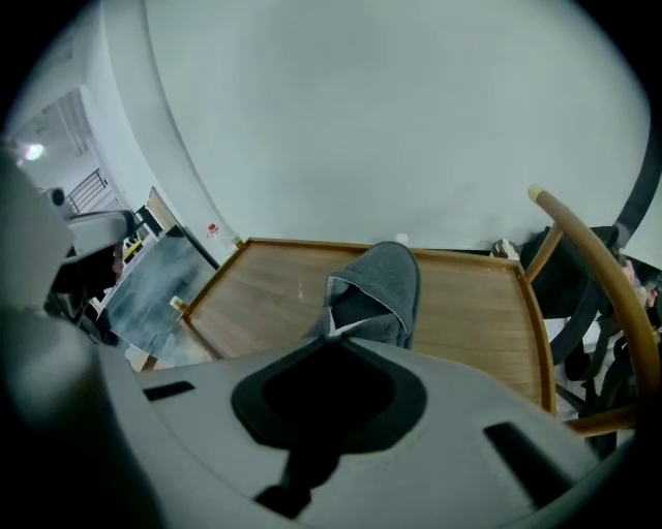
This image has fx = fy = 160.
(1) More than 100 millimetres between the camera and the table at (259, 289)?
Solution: Yep.
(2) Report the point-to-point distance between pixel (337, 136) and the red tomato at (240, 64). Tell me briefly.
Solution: I don't see a red tomato.
